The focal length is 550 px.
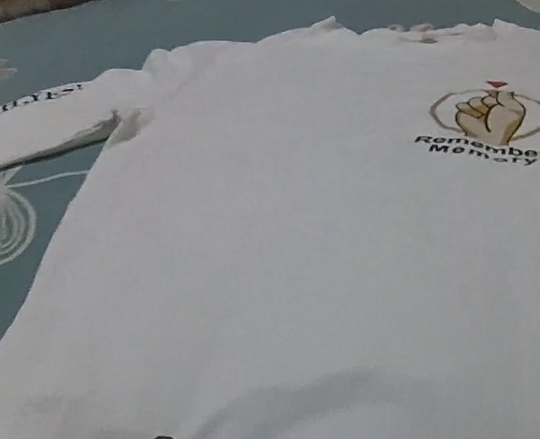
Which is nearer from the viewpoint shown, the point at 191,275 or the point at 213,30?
the point at 191,275

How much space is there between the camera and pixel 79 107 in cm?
38.7

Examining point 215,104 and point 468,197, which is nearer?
point 468,197

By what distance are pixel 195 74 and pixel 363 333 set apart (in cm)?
30.4

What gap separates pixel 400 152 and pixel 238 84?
15.7 centimetres

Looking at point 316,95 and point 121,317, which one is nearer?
point 121,317

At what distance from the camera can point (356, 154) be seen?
28.2 centimetres

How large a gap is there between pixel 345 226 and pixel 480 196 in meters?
0.068

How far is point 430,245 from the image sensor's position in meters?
0.210

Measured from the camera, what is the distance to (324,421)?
0.481 feet

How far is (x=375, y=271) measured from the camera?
200 mm

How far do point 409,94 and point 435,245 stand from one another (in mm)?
174

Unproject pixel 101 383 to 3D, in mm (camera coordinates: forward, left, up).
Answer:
(166, 56, -51)

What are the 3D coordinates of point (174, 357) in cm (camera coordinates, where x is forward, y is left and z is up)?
(17.4, 3.2, -4.4)

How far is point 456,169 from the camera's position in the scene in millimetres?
261

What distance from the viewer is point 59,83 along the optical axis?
0.475 metres

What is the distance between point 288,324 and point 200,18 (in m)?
0.536

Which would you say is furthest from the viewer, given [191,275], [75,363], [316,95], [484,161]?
[316,95]

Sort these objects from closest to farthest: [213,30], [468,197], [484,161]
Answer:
[468,197] → [484,161] → [213,30]

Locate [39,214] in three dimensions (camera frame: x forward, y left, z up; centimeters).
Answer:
(26.9, 12.1, 0.7)

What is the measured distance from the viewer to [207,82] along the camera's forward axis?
401 millimetres

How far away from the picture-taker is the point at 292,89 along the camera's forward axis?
0.373 metres

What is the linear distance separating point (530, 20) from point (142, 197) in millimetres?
528
